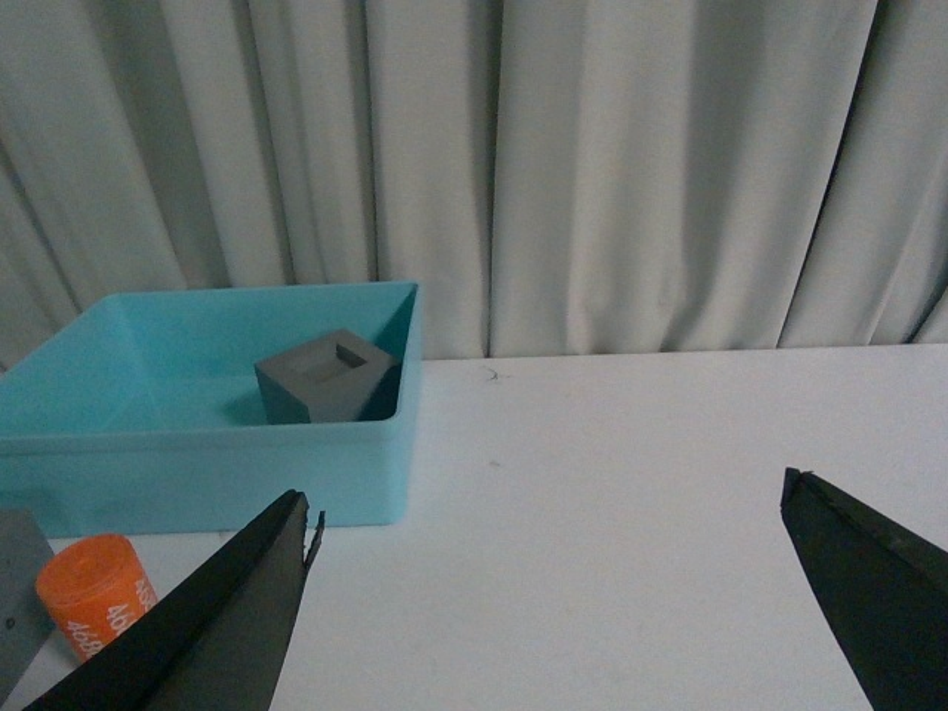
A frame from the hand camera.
1. Where do I need to move, side to side and up and down, to be pointing at the rectangular-recess gray cube located at (24, 548)?
A. 28 centimeters to the left and 20 centimeters up B. 28 centimeters to the left and 20 centimeters down C. 28 centimeters to the right and 20 centimeters down D. 28 centimeters to the right and 20 centimeters up
B
2. What is the lateral distance, with direction, from the gripper tips to the orange cylinder?
A. 21 centimeters to the right B. 21 centimeters to the left
B
3. Tell me the along-axis distance from the gripper's tips to the orange cylinder.
A. 4 centimeters B. 13 centimeters C. 7 centimeters D. 24 centimeters
B
4. How much further along its pointing direction must the tool tip go to reach the level of the rectangular-recess gray cube located at (24, 548)?
A. 32 centimeters B. 17 centimeters
B
